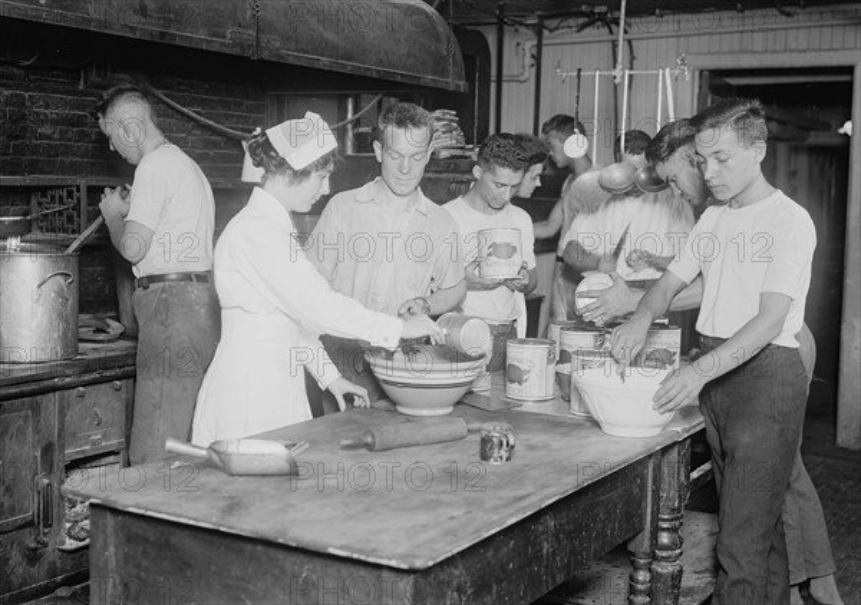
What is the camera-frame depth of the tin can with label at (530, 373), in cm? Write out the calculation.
Opposite edges: (530, 338), (530, 401)
Real size across the view ~ 22.7 cm
Size in the image = 401 - 338 = 63 px
Focal length ~ 1060 px
Distance from the camera = focal length * real size / size in the image = 1060 * 22.7 / 63 = 381.9 cm
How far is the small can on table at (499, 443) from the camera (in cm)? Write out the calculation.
Opposite edges: (497, 422), (497, 464)
Real size across the view ~ 11.6 cm
Size in the image = 464 - 422 = 42 px
Distance from the camera = focal length * real size / size in the image = 1060 * 11.6 / 42 = 292.8 cm
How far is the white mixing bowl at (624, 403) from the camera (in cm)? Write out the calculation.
Opposite edges: (574, 372), (670, 372)
Real size across the view ~ 29.7 cm
Size in the image = 670 - 574 = 96 px
Distance from the camera = focal length * real size / size in the image = 1060 * 29.7 / 96 = 327.9 cm
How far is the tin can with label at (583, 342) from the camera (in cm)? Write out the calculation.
Opposite edges: (558, 342), (605, 342)
Real size across the view ~ 17.7 cm
Size in the image = 605 - 558 = 47 px
Distance from the camera = focal length * real size / size in the image = 1060 * 17.7 / 47 = 399.2 cm
